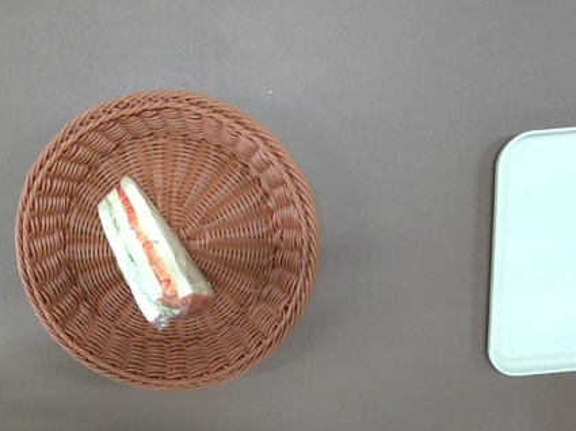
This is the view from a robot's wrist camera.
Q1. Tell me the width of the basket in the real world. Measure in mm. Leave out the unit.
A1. 290

